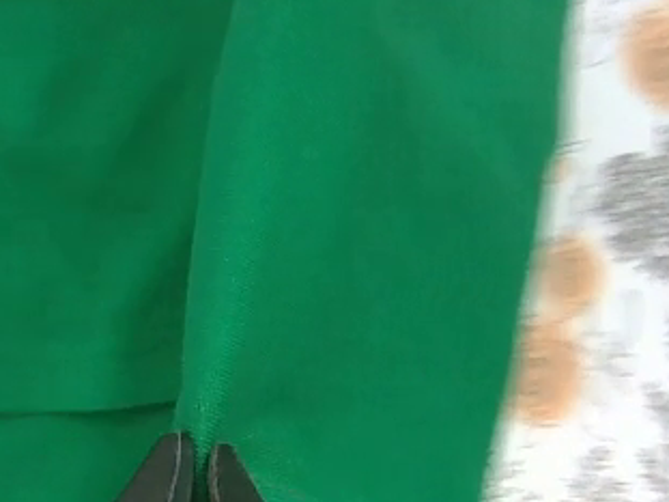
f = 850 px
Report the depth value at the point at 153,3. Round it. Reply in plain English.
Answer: The z-distance from the camera to the point at 153,3 is 27 centimetres.
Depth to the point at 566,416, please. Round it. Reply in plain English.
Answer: The distance from the camera to the point at 566,416 is 33 centimetres.
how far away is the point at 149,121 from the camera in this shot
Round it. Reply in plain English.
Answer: In camera coordinates, the point at 149,121 has a depth of 26 centimetres.
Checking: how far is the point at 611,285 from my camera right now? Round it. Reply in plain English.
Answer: The camera sees the point at 611,285 at a depth of 35 centimetres.
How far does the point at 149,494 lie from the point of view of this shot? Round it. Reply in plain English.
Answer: Measured from the camera, the point at 149,494 is 11 centimetres away.
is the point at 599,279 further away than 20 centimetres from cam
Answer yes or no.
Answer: Yes.
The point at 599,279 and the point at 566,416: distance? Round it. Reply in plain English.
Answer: The segment joining the point at 599,279 and the point at 566,416 has a length of 6 centimetres.
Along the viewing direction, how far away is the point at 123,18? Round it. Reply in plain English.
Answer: The distance between the lens and the point at 123,18 is 26 centimetres.
